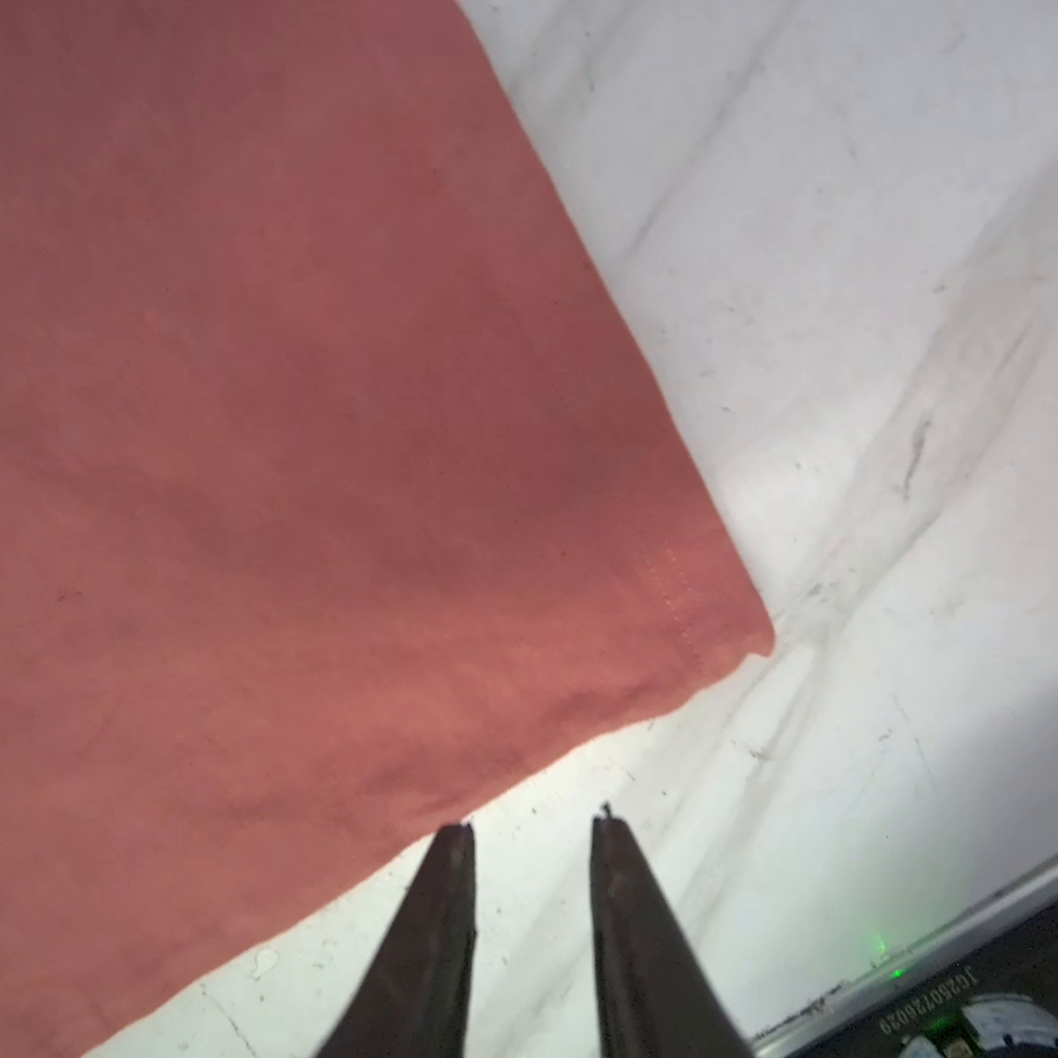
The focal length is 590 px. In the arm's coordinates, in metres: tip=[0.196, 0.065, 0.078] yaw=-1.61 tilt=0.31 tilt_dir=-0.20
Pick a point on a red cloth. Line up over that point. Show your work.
Red cloth: pixel (206, 526)
Going straight down, the gripper lands at: (519, 675)
Offset right in the picture ≈ -0.080 m
Offset up in the picture ≈ 0.039 m
Picture right, in the arm's axes = (cos(yaw), sin(yaw)) = (cos(-1.61), sin(-1.61)) = (-0.039, -0.999)
Picture up, in the arm's axes = (-sin(yaw), cos(yaw)) = (0.999, -0.039)
Move = offset right × picture right + offset up × picture up = -0.080 × (-0.039, -0.999) + 0.039 × (0.999, -0.039) = (0.042, 0.078) m
New position = tip + move = (0.196, 0.065) + (0.042, 0.078) = (0.238, 0.143) m
Length of the move = √(0.042² + 0.078²) = 0.089 m
Lined up already (within 0.02 m)? 0.089 ≥ 0.02, so no
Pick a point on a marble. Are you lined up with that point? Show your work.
Marble: pixel (976, 244)
Going straight down, the gripper lands at: (519, 675)
Offset right in the picture ≈ 0.120 m
Offset up in the picture ≈ 0.109 m
Picture right, in the arm's axes = (cos(yaw), sin(yaw)) = (cos(-1.61), sin(-1.61)) = (-0.039, -0.999)
Picture up, in the arm's axes = (-sin(yaw), cos(yaw)) = (0.999, -0.039)
Move = offset right × picture right + offset up × picture up = 0.120 × (-0.039, -0.999) + 0.109 × (0.999, -0.039) = (0.104, -0.124) m
New position = tip + move = (0.196, 0.065) + (0.104, -0.124) = (0.300, -0.059) m
Length of the move = √(0.104² + (-0.124)²) = 0.162 m
Lined up (within 0.02 m)? 0.162 ≥ 0.02, so no
